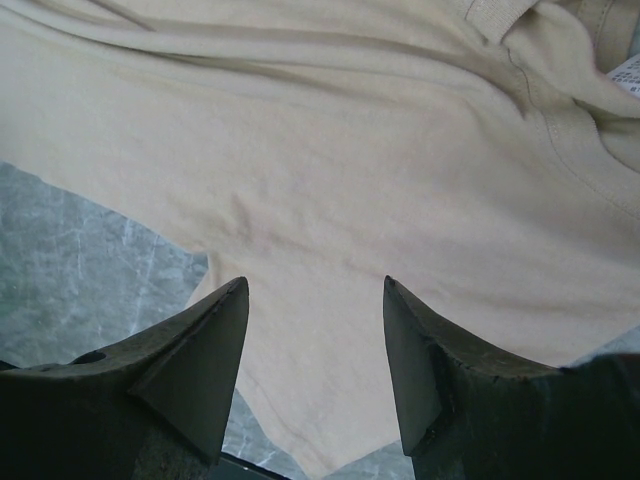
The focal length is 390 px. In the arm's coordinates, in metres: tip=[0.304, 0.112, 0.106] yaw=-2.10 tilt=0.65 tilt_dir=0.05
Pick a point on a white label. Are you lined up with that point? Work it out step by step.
White label: at (625, 75)
Where the gripper would land if lowered vertically: (382, 219)
Offset right in the picture ≈ 0.101 m
Offset up in the picture ≈ 0.077 m
Picture right, in the arm's axes = (cos(yaw), sin(yaw)) = (cos(-2.10), sin(-2.10)) = (-0.505, -0.863)
Picture up, in the arm's axes = (-sin(yaw), cos(yaw)) = (0.863, -0.505)
Move = offset right · picture right + offset up · picture up = 0.101 · (-0.505, -0.863) + 0.077 · (0.863, -0.505) = (0.015, -0.126) m
Target = tip + move = (0.304, 0.112) + (0.015, -0.126) = (0.319, -0.014) m
Distance to move = √(0.015² + (-0.126)²) = 0.127 m
Lined up (within 0.02 m)? 0.127 ≥ 0.02, so no
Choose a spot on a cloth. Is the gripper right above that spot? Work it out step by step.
Cloth: at (327, 145)
Where the gripper would land if lowered vertically: (382, 219)
Offset right in the picture ≈ -0.035 m
Offset up in the picture ≈ 0.041 m
Picture right, in the arm's axes = (cos(yaw), sin(yaw)) = (cos(-2.10), sin(-2.10)) = (-0.505, -0.863)
Picture up, in the arm's axes = (-sin(yaw), cos(yaw)) = (0.863, -0.505)
Move = offset right · picture right + offset up · picture up = -0.035 · (-0.505, -0.863) + 0.041 · (0.863, -0.505) = (0.053, 0.010) m
Target = tip + move = (0.304, 0.112) + (0.053, 0.010) = (0.357, 0.122) m
Distance to move = √(0.053² + 0.010²) = 0.054 m
Lined up (within 0.02 m)? 0.054 ≥ 0.02, so no
